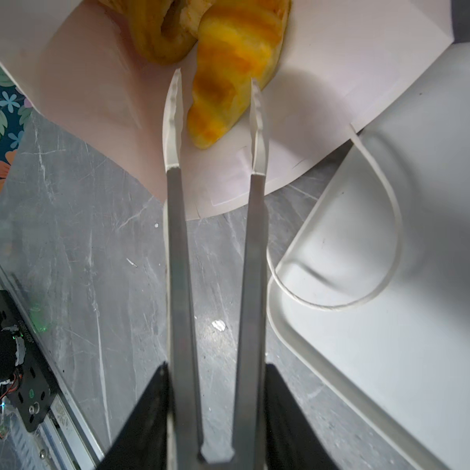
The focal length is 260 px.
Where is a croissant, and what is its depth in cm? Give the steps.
Pixel: (243, 26)
Endpoints: (197, 68), (271, 77)
Span in pixels = √((271 - 197)² + (77 - 68)²) = 75 px
True span ≈ 5.2 cm
Distance = focal length × true span / span in pixels = 260 × 5.2 / 75 = 18.0 cm
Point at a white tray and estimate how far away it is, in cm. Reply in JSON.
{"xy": [449, 361], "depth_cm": 15.8}
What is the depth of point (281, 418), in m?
0.07
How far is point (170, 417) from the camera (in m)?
0.07
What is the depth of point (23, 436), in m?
0.35
